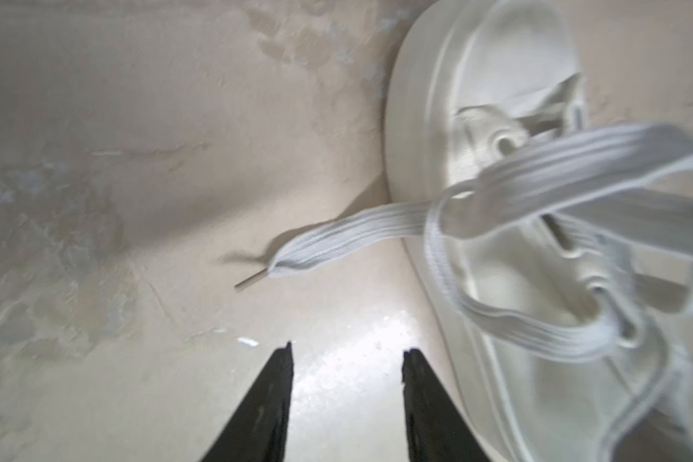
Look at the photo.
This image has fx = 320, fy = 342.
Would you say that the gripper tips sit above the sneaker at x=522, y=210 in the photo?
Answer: no
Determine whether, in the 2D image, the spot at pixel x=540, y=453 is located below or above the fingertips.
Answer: below
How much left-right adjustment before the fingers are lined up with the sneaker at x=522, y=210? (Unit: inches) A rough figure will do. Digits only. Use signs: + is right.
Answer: 2
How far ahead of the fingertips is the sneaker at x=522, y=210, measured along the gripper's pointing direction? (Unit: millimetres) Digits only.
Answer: 13
